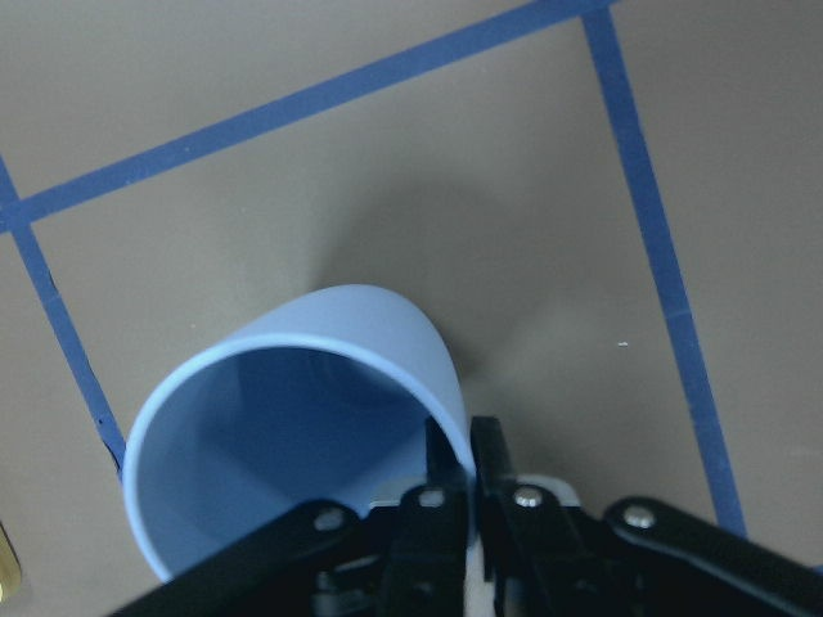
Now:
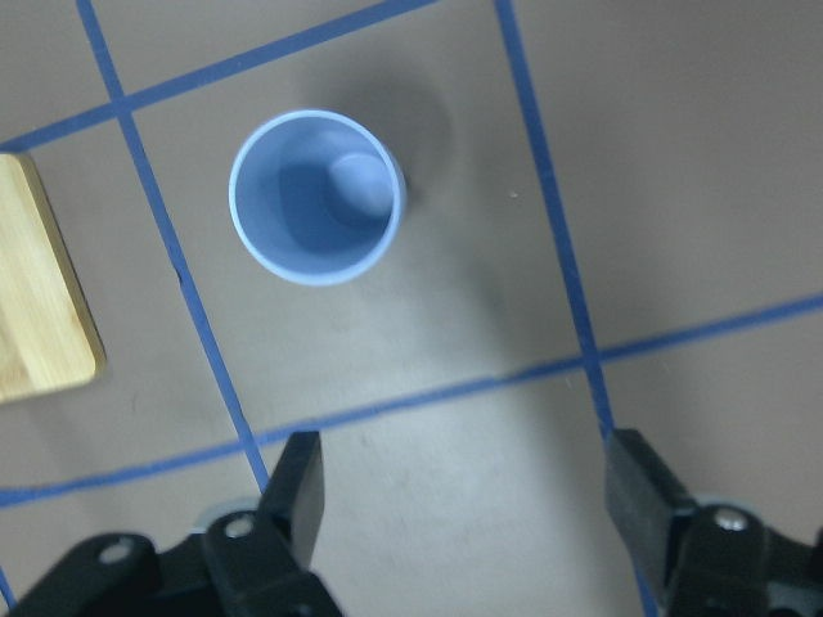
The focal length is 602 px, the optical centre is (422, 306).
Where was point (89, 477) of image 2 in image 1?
out of view
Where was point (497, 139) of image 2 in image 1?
[597, 261]
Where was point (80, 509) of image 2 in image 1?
out of view
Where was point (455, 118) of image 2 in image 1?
[531, 230]
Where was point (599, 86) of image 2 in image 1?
[771, 178]
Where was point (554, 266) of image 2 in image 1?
[688, 452]
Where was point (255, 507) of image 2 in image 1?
on the gripper
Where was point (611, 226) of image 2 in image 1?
[782, 394]
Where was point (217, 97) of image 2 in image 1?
[157, 200]
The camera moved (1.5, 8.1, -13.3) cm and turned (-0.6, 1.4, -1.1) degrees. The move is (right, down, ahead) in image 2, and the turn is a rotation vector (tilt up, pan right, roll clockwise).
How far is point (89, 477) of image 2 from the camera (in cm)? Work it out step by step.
Same point in image 1: out of view, so can't triangulate
Depth: about 44.0 cm
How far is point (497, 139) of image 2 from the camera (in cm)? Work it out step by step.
Same point in image 1: (597, 261)
Lens distortion: small
With the camera's turn undone = (597, 261) rotated by (0.6, -1.4, 1.1) degrees = (582, 258)
Disparity in y = 258 - 139 = 119 px
Pixels from centre = 258 - 306 = -48 px
Depth = (focal length * move down - pixels from centre * move ahead) / disparity = (602 * 8.1 - (-48) * (-13.3)) / 119 = (4876.2 - 638.4) / 119 = 4237.8 / 119 = 35.6 cm
